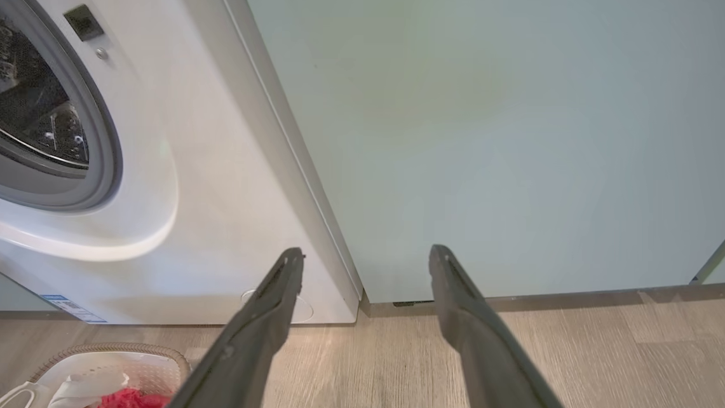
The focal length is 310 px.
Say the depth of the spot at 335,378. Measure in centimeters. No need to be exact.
47

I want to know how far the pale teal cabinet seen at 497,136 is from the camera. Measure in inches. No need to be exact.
10

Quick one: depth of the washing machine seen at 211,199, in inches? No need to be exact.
13

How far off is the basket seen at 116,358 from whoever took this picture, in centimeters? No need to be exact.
43

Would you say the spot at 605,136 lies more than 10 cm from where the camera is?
Yes

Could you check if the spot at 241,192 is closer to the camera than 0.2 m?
No

